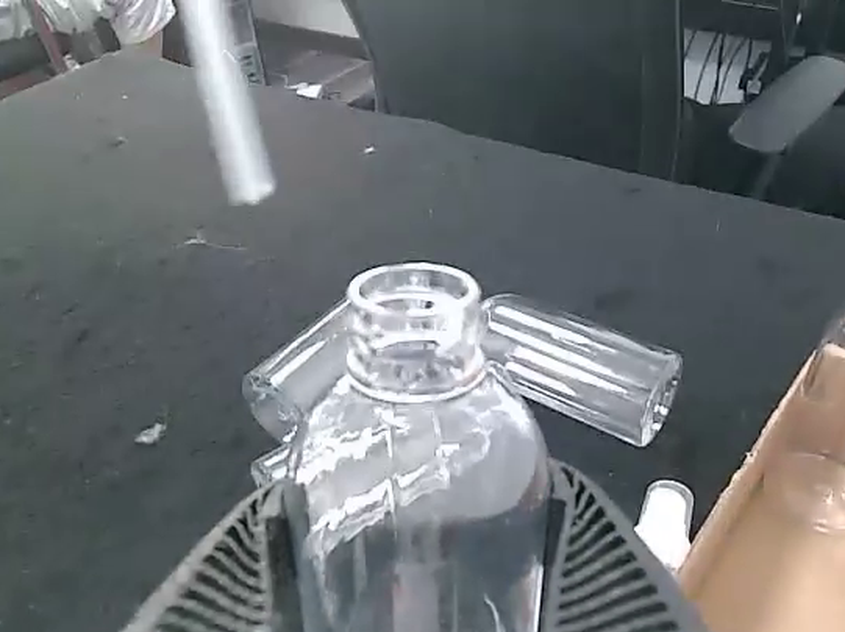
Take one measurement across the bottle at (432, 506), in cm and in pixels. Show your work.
Actual size ≈ 4.0 cm
Edge pixels: (288, 506), (545, 506)
Size in the image = 545 - 288 = 257 px
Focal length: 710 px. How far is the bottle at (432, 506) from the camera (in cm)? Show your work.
Distance = focal length × actual size / size in the image = 710 × 4.0 / 257 = 11.1 cm
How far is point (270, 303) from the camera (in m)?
0.356
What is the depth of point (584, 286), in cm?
35.7
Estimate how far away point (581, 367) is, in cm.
29.1
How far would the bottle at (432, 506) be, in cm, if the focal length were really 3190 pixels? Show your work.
Distance = focal length × actual size / size in the image = 3190 × 4.0 / 257 = 49.6 cm
